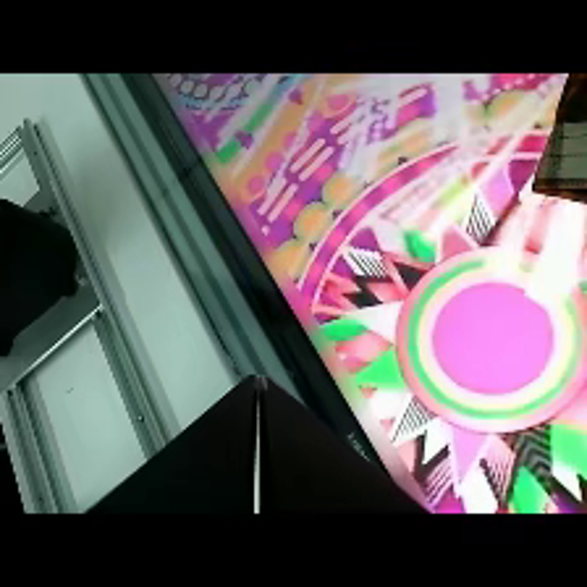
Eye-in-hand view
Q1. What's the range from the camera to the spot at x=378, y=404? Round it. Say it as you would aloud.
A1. Seventeen inches.

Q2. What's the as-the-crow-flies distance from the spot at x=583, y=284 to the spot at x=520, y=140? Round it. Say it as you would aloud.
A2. Five inches.

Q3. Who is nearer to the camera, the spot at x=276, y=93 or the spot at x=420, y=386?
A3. The spot at x=420, y=386.

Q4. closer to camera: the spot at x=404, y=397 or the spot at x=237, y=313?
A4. The spot at x=404, y=397.

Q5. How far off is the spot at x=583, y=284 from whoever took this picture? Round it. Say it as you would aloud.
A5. Fifteen inches.

